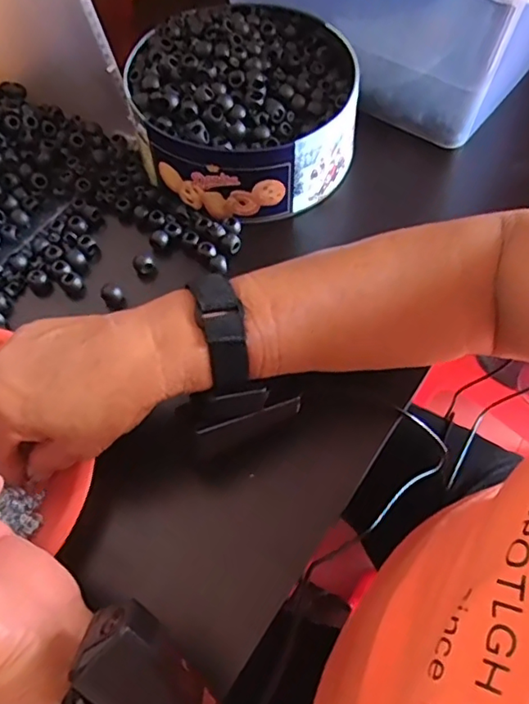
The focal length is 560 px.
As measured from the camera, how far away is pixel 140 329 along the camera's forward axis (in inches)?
11.86

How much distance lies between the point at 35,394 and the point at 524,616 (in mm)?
240

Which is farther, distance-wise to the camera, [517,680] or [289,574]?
[289,574]

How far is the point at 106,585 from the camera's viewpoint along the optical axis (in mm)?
365

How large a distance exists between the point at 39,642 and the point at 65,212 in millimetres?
336

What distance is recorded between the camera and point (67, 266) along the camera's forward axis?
43.2cm

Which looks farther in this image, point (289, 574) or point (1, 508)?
point (289, 574)

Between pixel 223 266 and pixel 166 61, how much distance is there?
0.171m

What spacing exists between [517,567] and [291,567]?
195 mm

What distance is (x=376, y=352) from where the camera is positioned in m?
0.332

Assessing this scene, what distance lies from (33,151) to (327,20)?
0.878 feet

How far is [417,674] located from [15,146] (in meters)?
0.471

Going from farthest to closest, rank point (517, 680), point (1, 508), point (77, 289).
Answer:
point (77, 289) > point (1, 508) > point (517, 680)

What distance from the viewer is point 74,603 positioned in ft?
0.847

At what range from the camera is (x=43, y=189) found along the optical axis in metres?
0.467

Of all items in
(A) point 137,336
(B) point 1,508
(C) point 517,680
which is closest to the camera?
(C) point 517,680

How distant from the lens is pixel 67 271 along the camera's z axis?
0.431 meters

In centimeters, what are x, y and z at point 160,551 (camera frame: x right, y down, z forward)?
(-7.1, 13.6, 38.2)

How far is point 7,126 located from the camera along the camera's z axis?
47.1 centimetres

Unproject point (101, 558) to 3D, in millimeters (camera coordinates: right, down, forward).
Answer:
(-108, 137, 369)

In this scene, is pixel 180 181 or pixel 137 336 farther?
pixel 180 181

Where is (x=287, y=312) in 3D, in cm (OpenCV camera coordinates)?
(1.2, -2.1, 30.4)

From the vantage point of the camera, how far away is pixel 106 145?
0.487m
